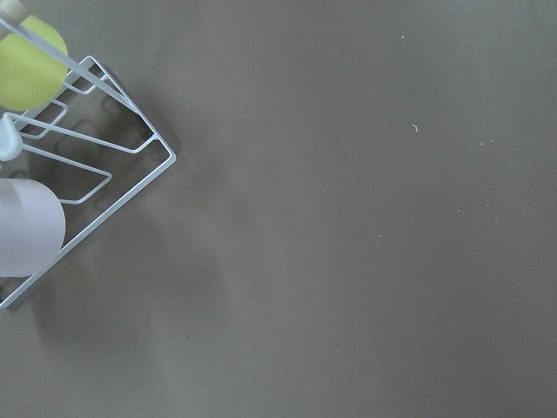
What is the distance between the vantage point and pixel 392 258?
1.214 ft

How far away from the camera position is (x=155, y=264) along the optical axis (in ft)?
1.276

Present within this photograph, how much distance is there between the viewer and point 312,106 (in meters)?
0.384

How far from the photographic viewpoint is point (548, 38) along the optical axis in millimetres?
369

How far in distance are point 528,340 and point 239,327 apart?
0.847ft

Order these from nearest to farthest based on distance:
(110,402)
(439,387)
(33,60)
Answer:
(33,60) < (439,387) < (110,402)

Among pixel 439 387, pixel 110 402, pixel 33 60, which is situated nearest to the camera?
pixel 33 60

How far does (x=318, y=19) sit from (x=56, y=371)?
0.424 m

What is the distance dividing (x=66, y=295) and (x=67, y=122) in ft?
0.562

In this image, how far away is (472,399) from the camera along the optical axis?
0.357 m

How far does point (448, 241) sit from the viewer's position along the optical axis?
36.7 centimetres

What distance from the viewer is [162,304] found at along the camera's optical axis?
0.386 m

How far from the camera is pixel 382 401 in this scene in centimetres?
36.4

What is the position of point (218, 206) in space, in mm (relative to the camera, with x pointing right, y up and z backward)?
(-58, 4, -387)

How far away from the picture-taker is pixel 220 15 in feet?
1.302

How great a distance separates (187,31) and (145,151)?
0.126m

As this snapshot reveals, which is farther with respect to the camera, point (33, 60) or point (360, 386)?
point (360, 386)

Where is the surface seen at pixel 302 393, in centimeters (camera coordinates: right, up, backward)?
(2.1, -16.6, -37.0)

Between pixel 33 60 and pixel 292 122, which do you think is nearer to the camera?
pixel 33 60

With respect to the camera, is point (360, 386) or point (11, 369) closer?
point (360, 386)

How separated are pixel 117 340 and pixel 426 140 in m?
0.347

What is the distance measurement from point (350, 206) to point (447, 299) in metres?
0.120

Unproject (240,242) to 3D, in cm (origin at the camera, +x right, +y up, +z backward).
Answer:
(-3.6, -2.9, -38.3)
